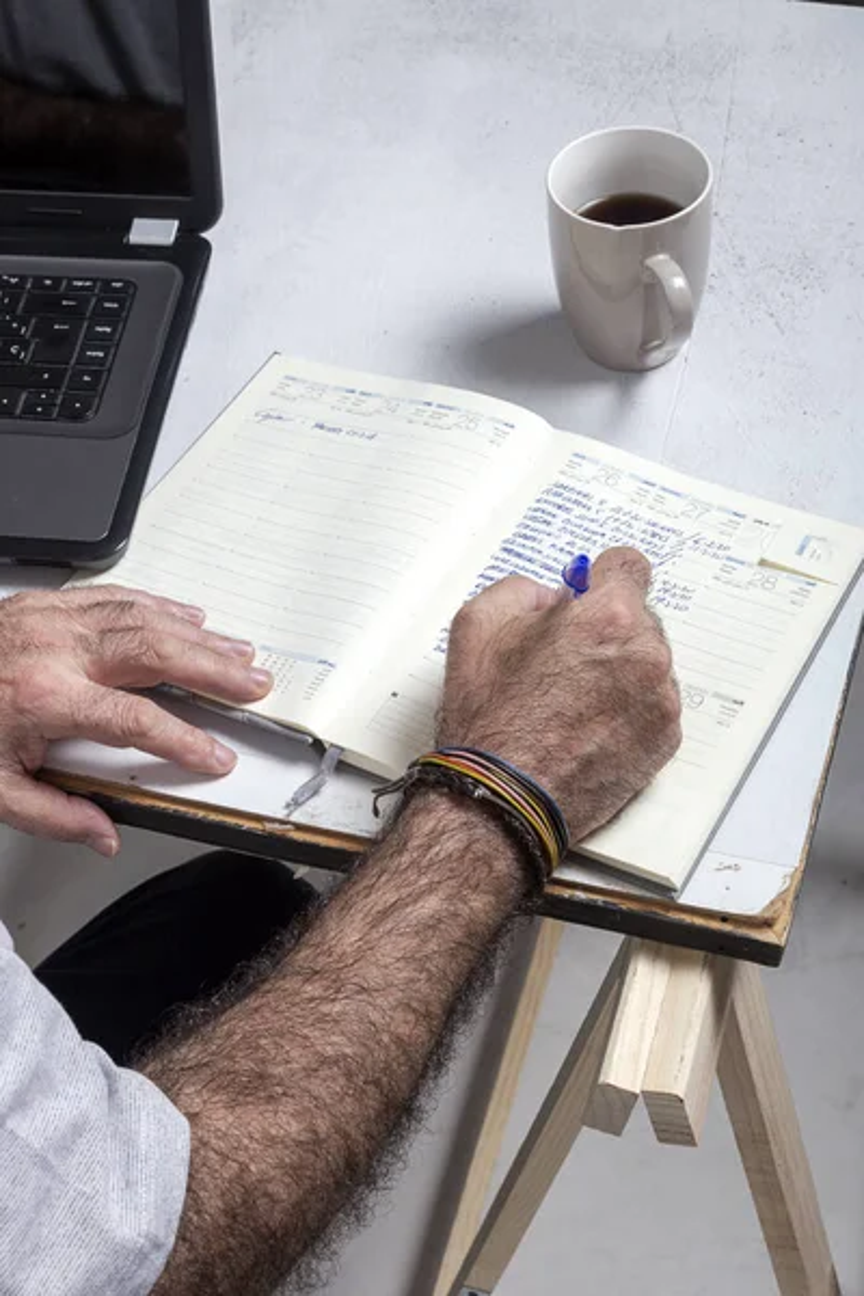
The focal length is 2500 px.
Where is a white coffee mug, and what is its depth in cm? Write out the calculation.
Position in the image: (631, 260)
Edge pixels: (631, 126), (631, 368)
Size in pixels = 368 - 126 = 242 px
Actual size ~ 11.0 cm
Depth = focal length * actual size / size in pixels = 2500 * 11.0 / 242 = 113.6 cm
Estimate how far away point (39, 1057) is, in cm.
86.6
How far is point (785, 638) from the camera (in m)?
1.028
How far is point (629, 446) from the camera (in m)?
1.130
